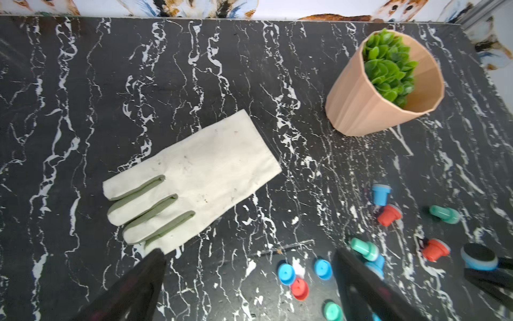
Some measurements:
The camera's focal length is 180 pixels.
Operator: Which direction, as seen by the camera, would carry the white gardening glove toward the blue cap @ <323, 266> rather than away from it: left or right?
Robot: right
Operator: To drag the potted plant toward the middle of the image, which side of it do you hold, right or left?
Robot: left
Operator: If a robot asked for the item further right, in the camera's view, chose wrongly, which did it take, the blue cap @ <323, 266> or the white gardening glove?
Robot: the white gardening glove
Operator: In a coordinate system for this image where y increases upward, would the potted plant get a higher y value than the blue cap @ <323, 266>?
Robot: yes
